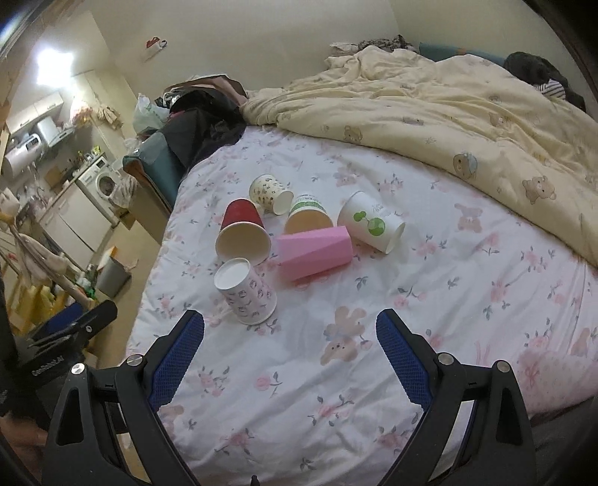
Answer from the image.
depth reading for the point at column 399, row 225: 28 centimeters.
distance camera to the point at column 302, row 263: 30 centimeters.
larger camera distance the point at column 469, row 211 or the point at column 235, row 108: The point at column 235, row 108.
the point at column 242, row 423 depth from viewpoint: 20 centimeters.
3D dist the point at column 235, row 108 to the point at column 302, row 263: 115 centimeters.
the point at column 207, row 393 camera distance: 24 centimeters.
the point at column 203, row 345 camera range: 30 centimeters.
